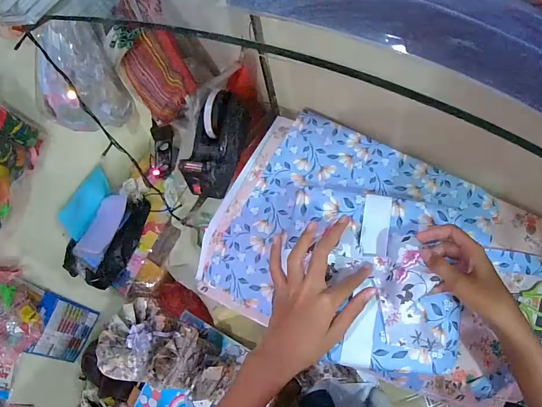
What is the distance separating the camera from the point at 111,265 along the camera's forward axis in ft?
3.371

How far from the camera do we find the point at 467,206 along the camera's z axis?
1.603 feet

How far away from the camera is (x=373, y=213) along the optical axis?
0.426 meters

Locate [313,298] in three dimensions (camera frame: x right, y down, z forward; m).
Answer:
(0.039, 0.090, 0.331)

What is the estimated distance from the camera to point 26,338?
2.890 feet

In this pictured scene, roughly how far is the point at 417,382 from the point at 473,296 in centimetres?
20.3

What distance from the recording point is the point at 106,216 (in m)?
1.078

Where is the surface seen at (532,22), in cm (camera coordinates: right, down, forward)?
(8.5, -6.5, 8.6)

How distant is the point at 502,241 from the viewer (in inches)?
17.93

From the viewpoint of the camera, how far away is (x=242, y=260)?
0.531m

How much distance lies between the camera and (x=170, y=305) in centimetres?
120.6

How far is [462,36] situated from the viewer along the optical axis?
0.094 meters

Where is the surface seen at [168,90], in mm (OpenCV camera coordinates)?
(-174, -186, 560)
